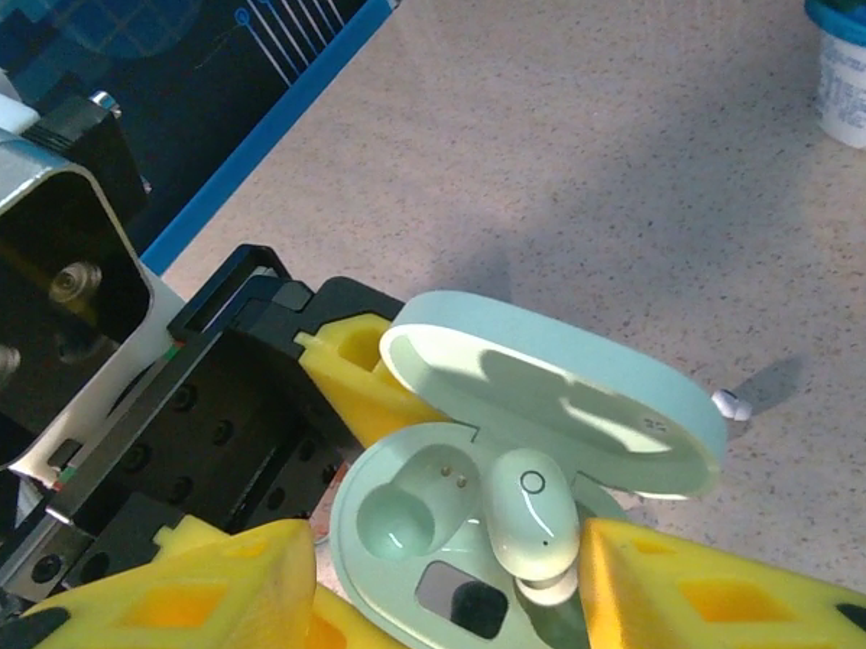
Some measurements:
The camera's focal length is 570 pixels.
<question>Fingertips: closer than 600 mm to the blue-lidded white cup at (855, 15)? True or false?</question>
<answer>true</answer>
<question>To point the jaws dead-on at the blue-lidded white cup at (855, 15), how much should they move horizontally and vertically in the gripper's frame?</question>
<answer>230 mm to the right / 95 mm up</answer>
